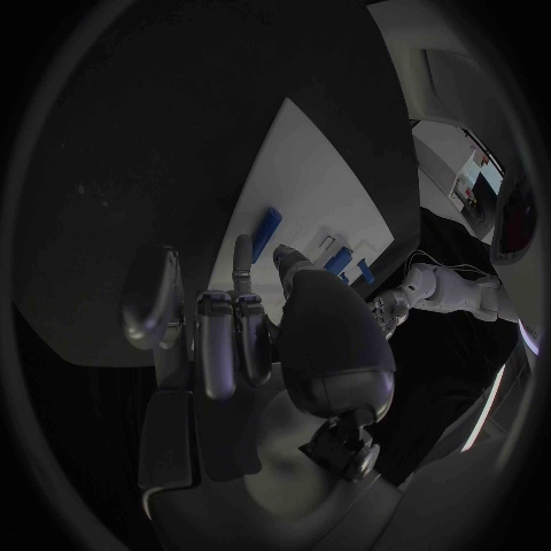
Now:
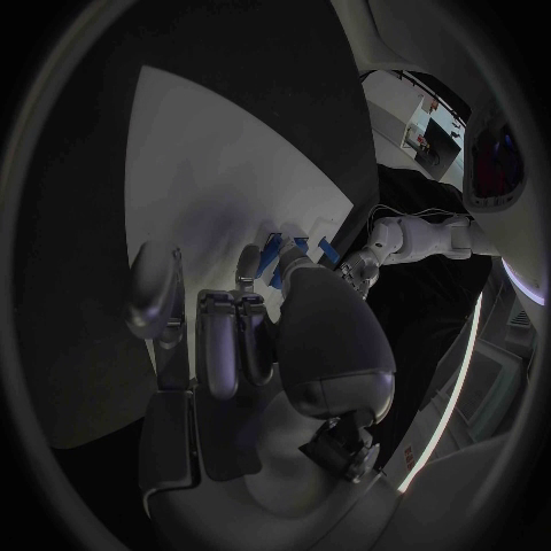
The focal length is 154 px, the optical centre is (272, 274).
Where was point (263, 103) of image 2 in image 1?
[340, 137]
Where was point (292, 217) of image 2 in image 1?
[342, 230]
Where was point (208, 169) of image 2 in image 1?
[296, 170]
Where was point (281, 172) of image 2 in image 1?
[342, 191]
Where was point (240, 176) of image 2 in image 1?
[314, 183]
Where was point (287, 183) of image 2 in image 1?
[344, 200]
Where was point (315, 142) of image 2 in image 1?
[370, 174]
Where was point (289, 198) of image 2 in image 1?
[344, 213]
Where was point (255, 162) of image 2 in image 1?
[326, 177]
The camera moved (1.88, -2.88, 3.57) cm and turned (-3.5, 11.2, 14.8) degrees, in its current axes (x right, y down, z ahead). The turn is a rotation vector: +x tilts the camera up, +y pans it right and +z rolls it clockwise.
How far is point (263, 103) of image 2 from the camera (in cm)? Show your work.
Match in image 1: (340, 137)
Lens distortion: too large to triangulate
Estimated depth ≈ 8.1 cm
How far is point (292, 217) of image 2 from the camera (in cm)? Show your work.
Match in image 1: (342, 230)
Lens distortion: too large to triangulate
Estimated depth ≈ 19.2 cm
